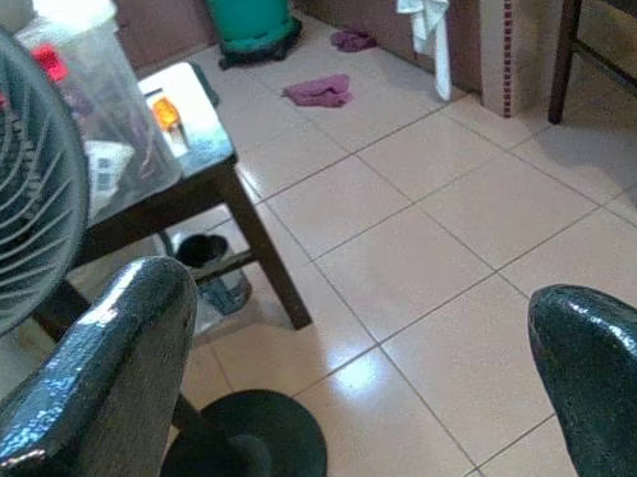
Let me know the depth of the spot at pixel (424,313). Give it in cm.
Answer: 98.5 centimeters
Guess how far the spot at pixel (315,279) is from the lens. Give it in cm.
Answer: 111.2 centimeters
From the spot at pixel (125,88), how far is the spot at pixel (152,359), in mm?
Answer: 619 millimeters
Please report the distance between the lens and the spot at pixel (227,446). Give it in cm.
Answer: 79.1 centimeters
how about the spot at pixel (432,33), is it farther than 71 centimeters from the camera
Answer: Yes
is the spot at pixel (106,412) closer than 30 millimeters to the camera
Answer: No
